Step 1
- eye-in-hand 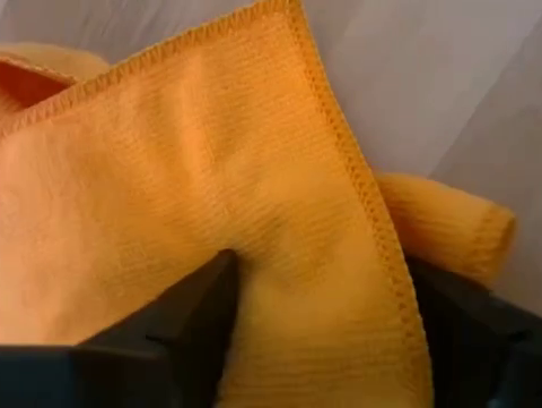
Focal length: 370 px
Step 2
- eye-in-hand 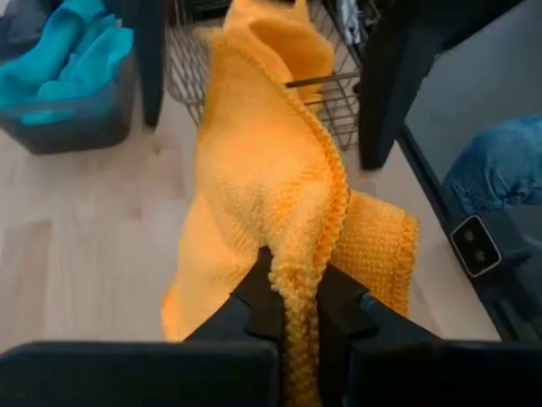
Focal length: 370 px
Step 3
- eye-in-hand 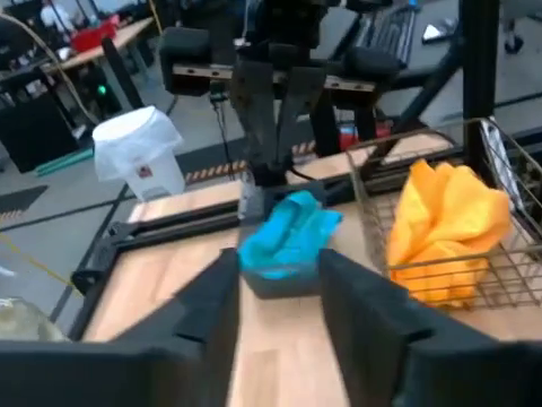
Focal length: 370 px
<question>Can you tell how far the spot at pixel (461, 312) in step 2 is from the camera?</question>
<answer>Approx. 305 millimetres</answer>
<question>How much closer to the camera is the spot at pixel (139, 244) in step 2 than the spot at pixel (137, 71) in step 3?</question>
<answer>4698 millimetres</answer>
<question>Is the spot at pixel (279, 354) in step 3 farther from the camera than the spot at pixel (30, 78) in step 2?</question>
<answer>Yes</answer>
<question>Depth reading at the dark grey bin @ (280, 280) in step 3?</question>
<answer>Approx. 534 millimetres</answer>
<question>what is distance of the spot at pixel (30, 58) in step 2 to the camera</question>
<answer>Approx. 373 millimetres</answer>
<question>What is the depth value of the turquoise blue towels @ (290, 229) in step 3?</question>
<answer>Approx. 578 millimetres</answer>
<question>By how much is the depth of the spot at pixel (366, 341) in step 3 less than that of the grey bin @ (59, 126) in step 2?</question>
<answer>285 millimetres</answer>
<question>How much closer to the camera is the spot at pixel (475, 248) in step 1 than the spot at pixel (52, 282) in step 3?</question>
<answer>2354 millimetres</answer>
